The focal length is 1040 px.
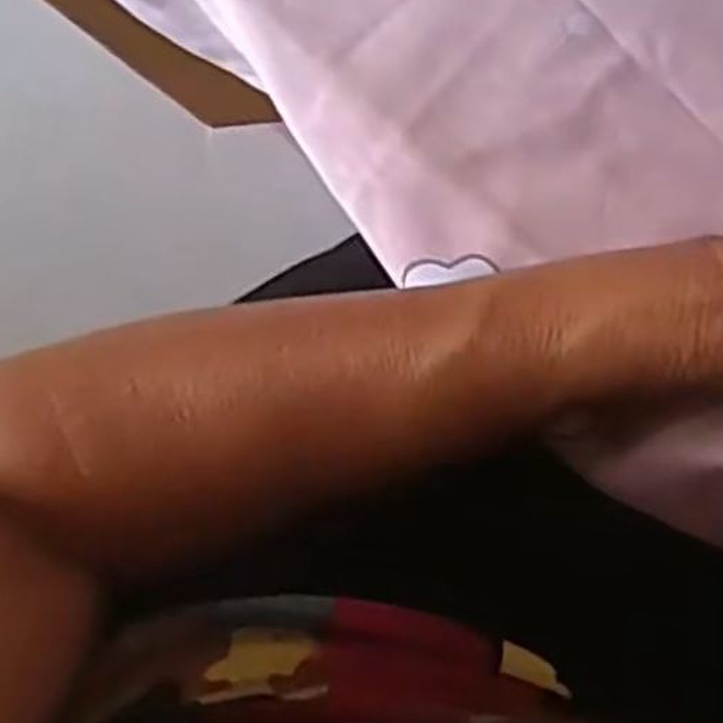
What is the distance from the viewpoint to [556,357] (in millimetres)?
251

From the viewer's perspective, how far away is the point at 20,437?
264 mm

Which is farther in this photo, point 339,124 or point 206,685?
point 339,124

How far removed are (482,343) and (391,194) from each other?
0.08 m

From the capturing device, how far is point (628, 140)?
30.1 centimetres

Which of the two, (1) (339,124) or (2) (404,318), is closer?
(2) (404,318)

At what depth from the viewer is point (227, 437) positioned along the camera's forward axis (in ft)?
0.86

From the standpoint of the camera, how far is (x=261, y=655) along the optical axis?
266 millimetres

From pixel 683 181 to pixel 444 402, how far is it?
0.10 meters

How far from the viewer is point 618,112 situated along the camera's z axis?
0.990ft

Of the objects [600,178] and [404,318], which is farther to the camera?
[600,178]

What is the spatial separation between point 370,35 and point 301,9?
0.077 ft

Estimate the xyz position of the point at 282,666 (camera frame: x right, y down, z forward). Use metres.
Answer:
(-0.017, 0.070, 0.263)

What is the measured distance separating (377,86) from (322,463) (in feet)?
0.39

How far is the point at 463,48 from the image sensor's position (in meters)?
0.31

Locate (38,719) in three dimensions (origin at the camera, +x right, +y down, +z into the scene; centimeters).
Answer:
(-7.0, 7.7, 25.5)

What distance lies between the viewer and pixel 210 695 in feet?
0.85

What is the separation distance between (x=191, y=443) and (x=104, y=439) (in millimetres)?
20

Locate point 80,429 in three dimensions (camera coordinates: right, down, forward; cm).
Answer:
(-6.6, 1.5, 26.3)

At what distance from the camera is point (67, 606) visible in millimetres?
270

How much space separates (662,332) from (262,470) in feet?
0.34
